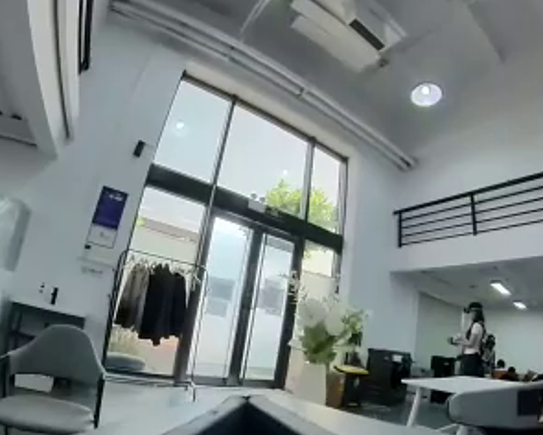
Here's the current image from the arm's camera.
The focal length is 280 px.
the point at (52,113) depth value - 2087 mm
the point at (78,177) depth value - 2734 mm
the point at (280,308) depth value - 4116 mm
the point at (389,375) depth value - 3629 mm
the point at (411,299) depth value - 5363 mm
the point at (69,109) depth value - 2334 mm
